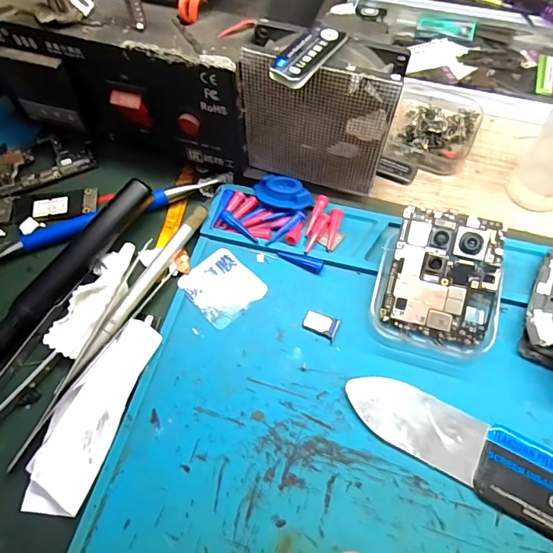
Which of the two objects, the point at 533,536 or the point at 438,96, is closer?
the point at 533,536

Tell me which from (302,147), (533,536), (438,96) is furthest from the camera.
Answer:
(438,96)

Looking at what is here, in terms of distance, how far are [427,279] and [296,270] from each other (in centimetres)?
7.2

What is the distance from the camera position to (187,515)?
0.193 metres

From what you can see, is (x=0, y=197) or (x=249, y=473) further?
(x=0, y=197)

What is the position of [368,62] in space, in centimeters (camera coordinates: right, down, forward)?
(4.5, -10.5, 21.1)

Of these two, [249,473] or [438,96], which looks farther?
[438,96]

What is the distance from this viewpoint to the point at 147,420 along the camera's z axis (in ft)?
0.695

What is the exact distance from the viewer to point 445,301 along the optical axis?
0.738 feet

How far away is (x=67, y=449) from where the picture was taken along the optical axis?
0.204 meters

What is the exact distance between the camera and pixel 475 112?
28.9cm

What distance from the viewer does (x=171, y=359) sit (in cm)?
22.6

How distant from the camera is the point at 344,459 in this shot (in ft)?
0.666

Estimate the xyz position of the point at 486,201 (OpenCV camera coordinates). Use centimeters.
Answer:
(13.4, -4.8, 27.5)

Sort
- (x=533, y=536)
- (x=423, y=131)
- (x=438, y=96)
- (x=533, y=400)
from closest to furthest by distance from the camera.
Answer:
(x=533, y=536) → (x=533, y=400) → (x=423, y=131) → (x=438, y=96)

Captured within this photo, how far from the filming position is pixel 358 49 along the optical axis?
0.691 feet

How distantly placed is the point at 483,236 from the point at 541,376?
0.076 m

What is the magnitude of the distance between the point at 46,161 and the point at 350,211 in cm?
20.6

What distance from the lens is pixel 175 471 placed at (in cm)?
20.1

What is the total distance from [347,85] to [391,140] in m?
0.096

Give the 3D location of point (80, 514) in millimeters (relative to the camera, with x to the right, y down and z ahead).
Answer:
(-89, 108, 194)

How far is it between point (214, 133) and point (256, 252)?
0.073m

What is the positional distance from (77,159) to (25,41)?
0.075m
